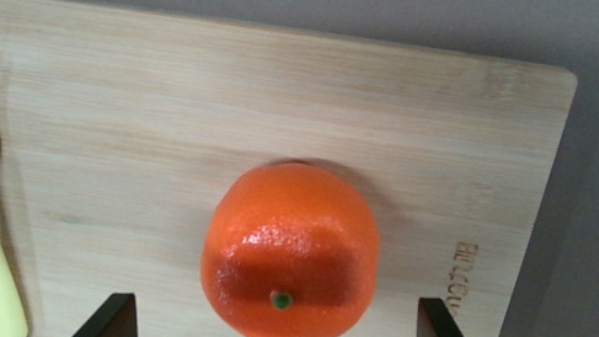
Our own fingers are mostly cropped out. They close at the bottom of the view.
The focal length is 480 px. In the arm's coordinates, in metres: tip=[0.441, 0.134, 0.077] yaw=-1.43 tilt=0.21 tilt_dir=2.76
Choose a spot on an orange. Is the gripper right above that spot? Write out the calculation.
Orange: pixel (288, 263)
Spot straight below the gripper: (284, 298)
Offset right in the image ≈ 0.001 m
Offset up in the image ≈ 0.013 m
Image right, in the arm's axes = (cos(yaw), sin(yaw)) = (cos(-1.43), sin(-1.43)) = (0.140, -0.990)
Image up, in the arm's axes = (-sin(yaw), cos(yaw)) = (0.990, 0.140)
Move = offset right * image right + offset up * image up = 0.001 * (0.140, -0.990) + 0.013 * (0.990, 0.140) = (0.013, 0.001) m
Goal = tip + move = (0.441, 0.134) + (0.013, 0.001) = (0.454, 0.135) m
Distance to move = sqrt(0.013^2 + 0.001^2) = 0.013 m
Lined up (within 0.02 m)? 0.013 < 0.02, so yes
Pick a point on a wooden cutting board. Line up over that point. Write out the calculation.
Wooden cutting board: pixel (133, 113)
Spot straight below the gripper: (284, 298)
Offset right in the image ≈ -0.077 m
Offset up in the image ≈ 0.059 m
Image right, in the arm's axes = (cos(yaw), sin(yaw)) = (cos(-1.43), sin(-1.43)) = (0.140, -0.990)
Image up, in the arm's axes = (-sin(yaw), cos(yaw)) = (0.990, 0.140)
Move = offset right * image right + offset up * image up = -0.077 * (0.140, -0.990) + 0.059 * (0.990, 0.140) = (0.048, 0.084) m
Goal = tip + move = (0.441, 0.134) + (0.048, 0.084) = (0.489, 0.218) m
Distance to move = sqrt(0.048^2 + 0.084^2) = 0.097 m
Lined up already (within 0.02 m)? 0.097 >= 0.02, so no
